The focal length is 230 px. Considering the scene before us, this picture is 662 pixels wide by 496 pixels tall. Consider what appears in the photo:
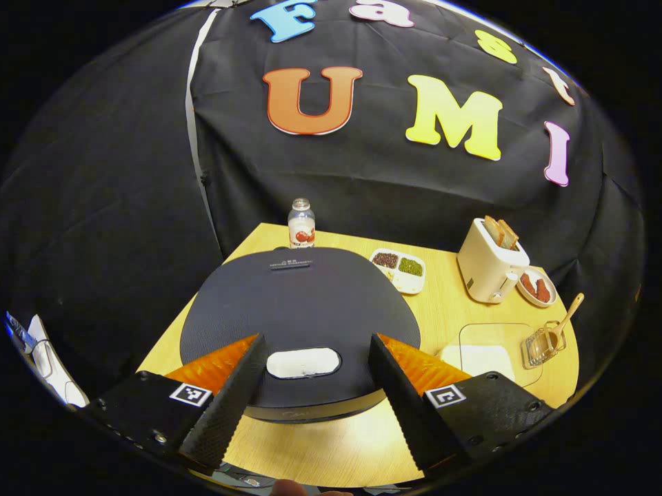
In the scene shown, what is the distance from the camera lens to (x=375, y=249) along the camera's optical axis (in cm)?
65.6

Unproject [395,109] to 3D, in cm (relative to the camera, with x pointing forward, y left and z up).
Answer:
(54.0, -20.5, 49.6)

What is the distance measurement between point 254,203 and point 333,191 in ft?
0.98

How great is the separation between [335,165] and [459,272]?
0.55 metres

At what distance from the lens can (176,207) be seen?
649mm

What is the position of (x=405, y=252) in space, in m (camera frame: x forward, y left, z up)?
(0.655, -0.232, -0.016)

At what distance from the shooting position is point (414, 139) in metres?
0.59

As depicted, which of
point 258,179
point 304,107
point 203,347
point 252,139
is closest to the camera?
point 203,347

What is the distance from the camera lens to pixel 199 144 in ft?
2.06

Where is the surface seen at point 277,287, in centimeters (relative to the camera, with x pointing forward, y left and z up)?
(20.1, 5.1, -4.3)

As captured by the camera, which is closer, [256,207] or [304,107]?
[304,107]

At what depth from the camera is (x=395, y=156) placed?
2.069 feet

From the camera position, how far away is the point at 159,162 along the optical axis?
521 mm

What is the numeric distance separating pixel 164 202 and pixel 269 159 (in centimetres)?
41.7

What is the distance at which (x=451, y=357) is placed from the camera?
0.963 feet

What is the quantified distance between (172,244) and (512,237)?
1.08m

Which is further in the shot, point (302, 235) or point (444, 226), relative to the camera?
point (444, 226)

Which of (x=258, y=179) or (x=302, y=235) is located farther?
(x=258, y=179)

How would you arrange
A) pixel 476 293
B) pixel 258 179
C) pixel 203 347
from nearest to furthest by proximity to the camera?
pixel 203 347
pixel 476 293
pixel 258 179

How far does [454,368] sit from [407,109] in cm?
74.8

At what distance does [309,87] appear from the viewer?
1.699 ft

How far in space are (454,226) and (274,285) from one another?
745 millimetres

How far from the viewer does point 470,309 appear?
45.9 centimetres
